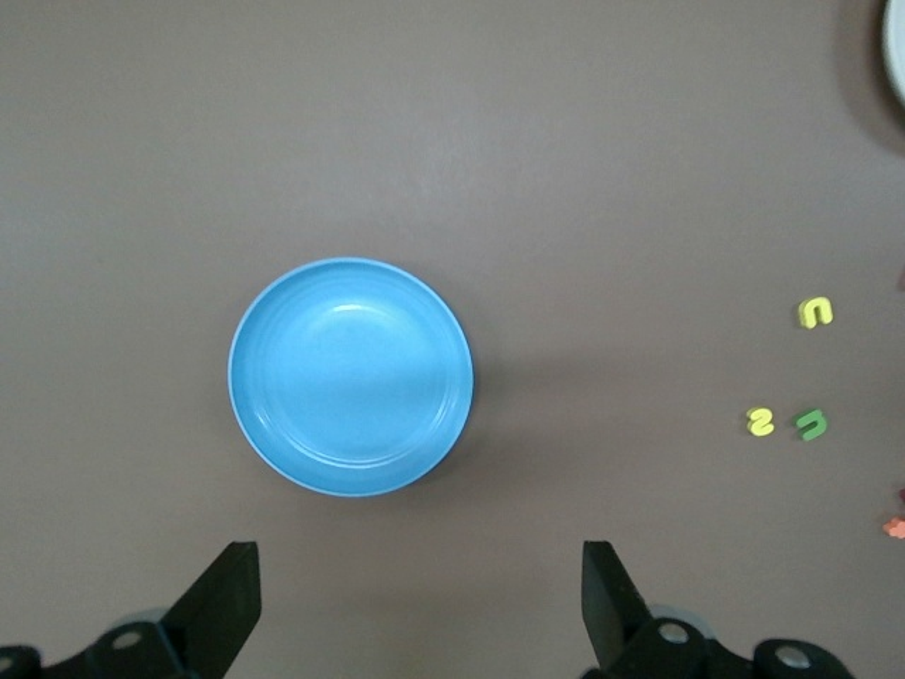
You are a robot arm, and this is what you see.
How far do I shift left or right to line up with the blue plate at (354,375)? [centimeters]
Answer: Probably 7.7 centimeters left.
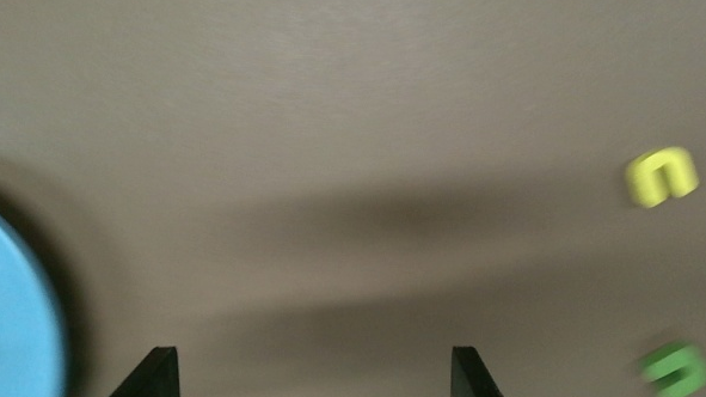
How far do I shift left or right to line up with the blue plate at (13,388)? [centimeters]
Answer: Probably 16.9 centimeters left.
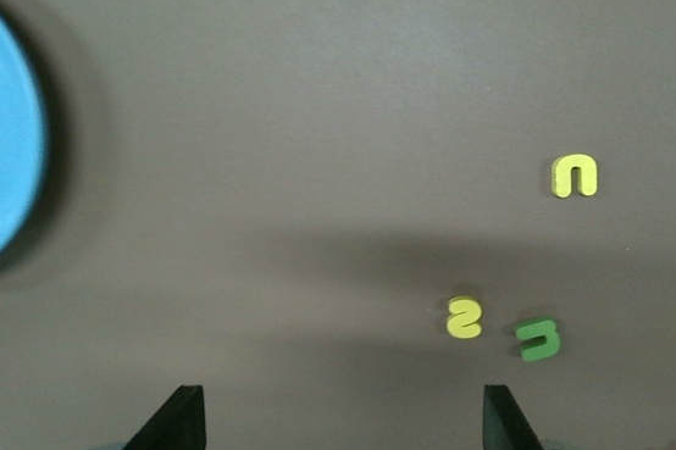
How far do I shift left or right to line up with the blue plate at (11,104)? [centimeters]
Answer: Probably 20.6 centimeters left.
